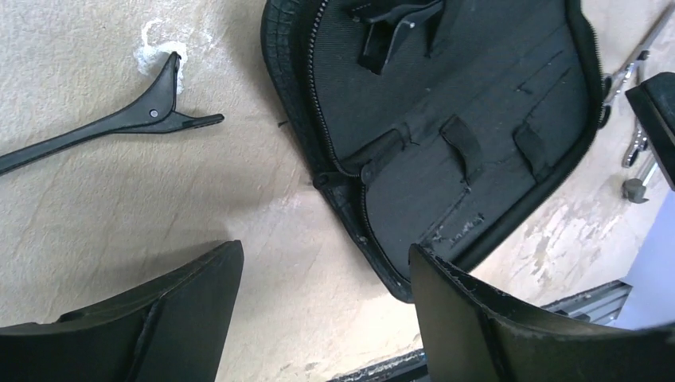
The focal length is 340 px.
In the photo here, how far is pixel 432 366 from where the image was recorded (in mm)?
110

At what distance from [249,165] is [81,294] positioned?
0.261 ft

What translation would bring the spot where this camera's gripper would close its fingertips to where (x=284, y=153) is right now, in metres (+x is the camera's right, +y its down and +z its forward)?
(-0.018, -0.042, 0.007)

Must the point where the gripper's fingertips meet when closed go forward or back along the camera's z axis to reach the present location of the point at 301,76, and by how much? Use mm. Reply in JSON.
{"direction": "back", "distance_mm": 19}

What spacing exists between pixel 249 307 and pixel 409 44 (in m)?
0.150

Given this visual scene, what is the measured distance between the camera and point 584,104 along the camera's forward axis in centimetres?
24.9

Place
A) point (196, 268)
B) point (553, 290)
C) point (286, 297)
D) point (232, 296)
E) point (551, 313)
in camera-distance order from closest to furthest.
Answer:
point (551, 313) → point (196, 268) → point (232, 296) → point (286, 297) → point (553, 290)

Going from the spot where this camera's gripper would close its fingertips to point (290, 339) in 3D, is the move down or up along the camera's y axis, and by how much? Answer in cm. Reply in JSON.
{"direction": "down", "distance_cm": 6.0}

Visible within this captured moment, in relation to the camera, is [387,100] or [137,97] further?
[387,100]

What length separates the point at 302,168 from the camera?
0.163 m

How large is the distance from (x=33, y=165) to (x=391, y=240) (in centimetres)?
15.4

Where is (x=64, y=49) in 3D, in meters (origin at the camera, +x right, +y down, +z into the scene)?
(-0.084, -0.044, 0.102)

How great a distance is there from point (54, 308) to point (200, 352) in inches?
2.63

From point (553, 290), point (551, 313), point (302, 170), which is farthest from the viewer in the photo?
point (553, 290)

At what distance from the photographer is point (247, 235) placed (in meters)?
0.159

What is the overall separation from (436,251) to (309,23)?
14.5 centimetres

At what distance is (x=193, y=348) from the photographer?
9.8cm

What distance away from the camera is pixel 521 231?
0.317 metres

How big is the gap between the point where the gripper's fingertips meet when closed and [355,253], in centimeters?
5.8

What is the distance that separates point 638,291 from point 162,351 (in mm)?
818

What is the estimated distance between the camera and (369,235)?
180 mm

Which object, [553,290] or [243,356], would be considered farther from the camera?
[553,290]

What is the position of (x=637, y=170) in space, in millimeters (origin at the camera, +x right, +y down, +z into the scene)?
(386, -30, 442)

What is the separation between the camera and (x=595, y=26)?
0.266 meters

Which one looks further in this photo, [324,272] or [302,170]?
[324,272]

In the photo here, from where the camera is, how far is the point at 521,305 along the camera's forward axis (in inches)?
3.20

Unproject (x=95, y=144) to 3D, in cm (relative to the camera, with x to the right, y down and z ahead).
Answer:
(-8.4, -1.7, 11.5)
